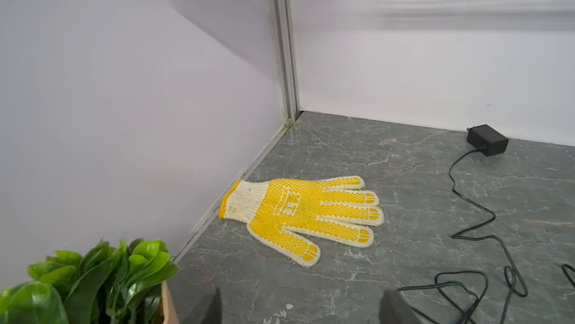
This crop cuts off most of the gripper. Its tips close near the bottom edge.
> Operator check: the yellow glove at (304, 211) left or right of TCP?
Right
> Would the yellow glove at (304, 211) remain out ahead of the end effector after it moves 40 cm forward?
No
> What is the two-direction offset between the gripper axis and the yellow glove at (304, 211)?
2.1 cm right; 18.1 cm down
